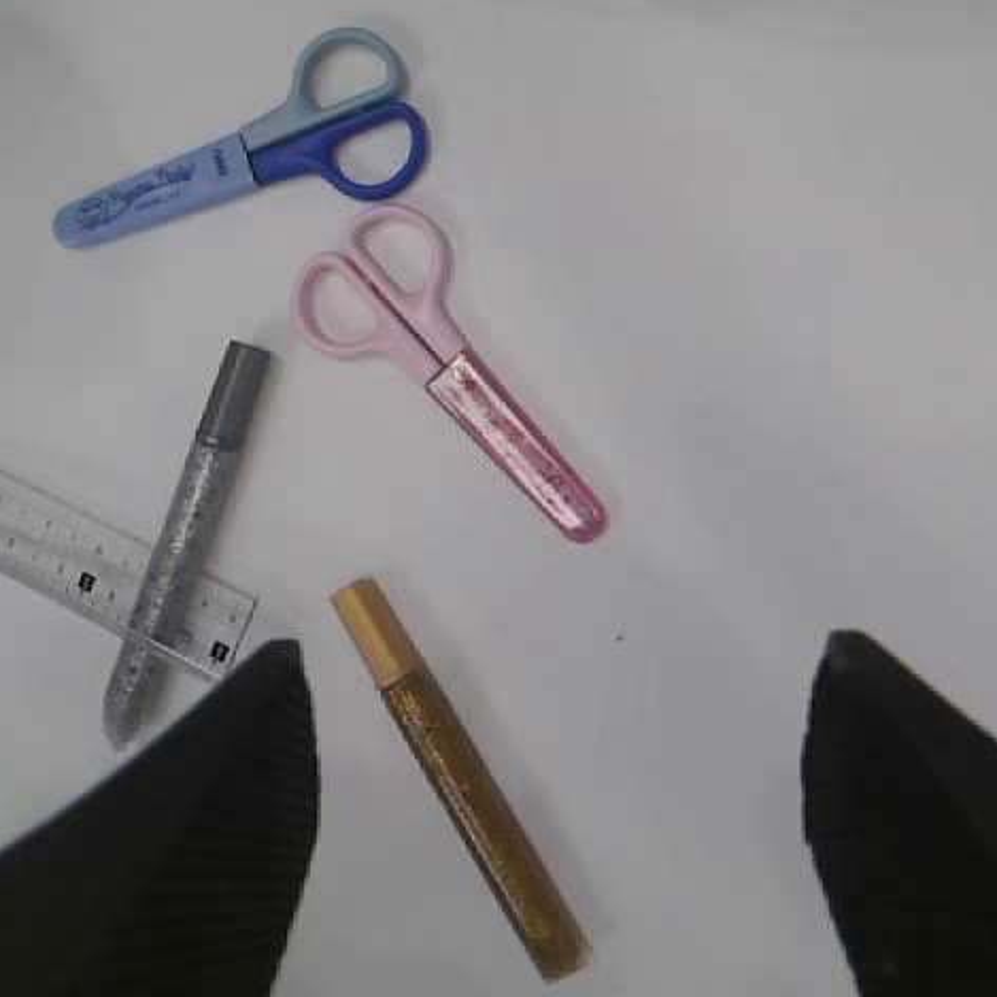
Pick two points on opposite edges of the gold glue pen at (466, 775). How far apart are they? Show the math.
Physical size ≈ 1.5 cm
Opposite edges: (437, 792), (483, 766)
Size in the image = √((483 - 437)² + (792 - 766)²) = 53 px
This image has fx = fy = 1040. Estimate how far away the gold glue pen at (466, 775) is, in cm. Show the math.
Distance = focal length × physical size / size in the image = 1040 × 1.5 / 53 = 29.4 cm
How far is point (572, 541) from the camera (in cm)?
31.5
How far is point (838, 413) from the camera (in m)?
0.307
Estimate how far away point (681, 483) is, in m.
0.312
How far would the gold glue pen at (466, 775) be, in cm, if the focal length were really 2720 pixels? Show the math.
Distance = focal length × physical size / size in the image = 2720 × 1.5 / 53 = 77.0 cm
